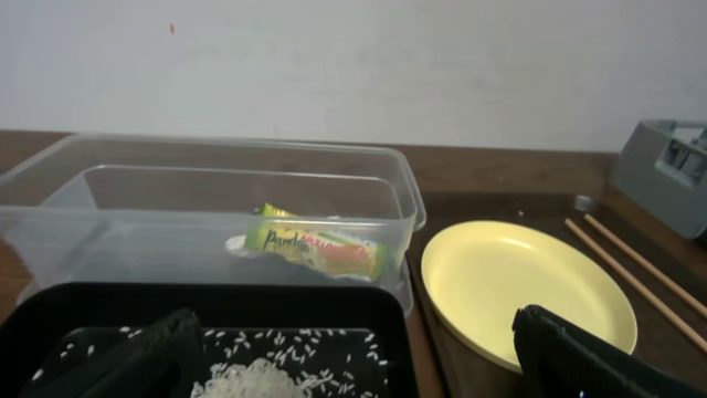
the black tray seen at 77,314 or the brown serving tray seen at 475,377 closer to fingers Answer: It's the brown serving tray.
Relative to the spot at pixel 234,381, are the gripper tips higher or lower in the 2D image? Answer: The gripper tips are higher in the 2D image.
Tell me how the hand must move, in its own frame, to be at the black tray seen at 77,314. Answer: The TCP reaches the black tray seen at 77,314 after a tool-frame translation of 0.21 meters to the left, 0.12 meters down and 0.13 meters forward.
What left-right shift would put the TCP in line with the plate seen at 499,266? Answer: For the plate seen at 499,266: 0.15 meters to the right.
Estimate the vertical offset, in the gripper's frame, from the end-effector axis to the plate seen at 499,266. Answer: The up/down offset of the plate seen at 499,266 from the tool axis, in the tool frame, is 0.15 meters down.
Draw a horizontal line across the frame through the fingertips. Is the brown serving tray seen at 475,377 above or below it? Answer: The brown serving tray seen at 475,377 appears below the fingertips in the frame.
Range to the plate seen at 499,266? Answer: Approximately 0.37 meters.
